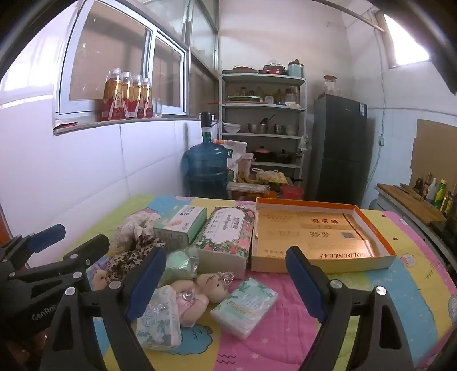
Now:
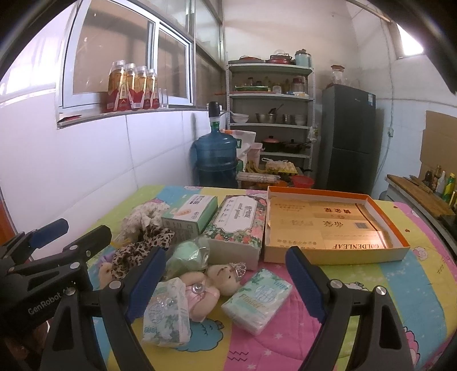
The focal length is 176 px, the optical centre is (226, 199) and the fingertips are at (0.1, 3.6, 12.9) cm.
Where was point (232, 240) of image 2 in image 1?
[220, 250]
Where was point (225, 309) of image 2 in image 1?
[213, 315]
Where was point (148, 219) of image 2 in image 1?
[140, 228]
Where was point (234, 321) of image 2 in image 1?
[222, 327]
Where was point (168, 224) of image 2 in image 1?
[160, 234]
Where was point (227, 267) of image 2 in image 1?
[215, 276]
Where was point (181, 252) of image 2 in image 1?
[172, 261]
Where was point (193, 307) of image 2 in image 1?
[183, 313]
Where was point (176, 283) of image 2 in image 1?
[167, 290]
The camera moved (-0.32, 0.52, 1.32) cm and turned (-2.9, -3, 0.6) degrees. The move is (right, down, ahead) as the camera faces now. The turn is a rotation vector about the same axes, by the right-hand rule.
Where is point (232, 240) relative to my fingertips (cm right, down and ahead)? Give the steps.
Same point in image 1: (220, 250)
Lens distortion: small
Corrected for the turn = (220, 250) rotated by (2.9, 3, -0.6) degrees = (230, 240)
Shift in x = 230 - 232 = -2 px, too small to triangulate
Depth by eye: about 22.7 cm
Right of the camera: about 0.9 cm
Down from the camera: about 5.4 cm
Offset = (right, down, depth) - fingertips = (0.9, 5.4, 22.7) - (0.1, 3.6, 12.9) = (0.8, 1.8, 9.8) cm
Between the fingers? no
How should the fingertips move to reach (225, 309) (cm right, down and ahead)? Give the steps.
Same point in image 1: (213, 315)
Lens distortion: too large to triangulate
Depth by eye: about 16.7 cm
Right of the camera: about -0.1 cm
Down from the camera: about 12.2 cm
Offset = (right, down, depth) - fingertips = (-0.1, 12.2, 16.7) - (0.1, 3.6, 12.9) = (-0.2, 8.6, 3.8) cm
Between the fingers? no
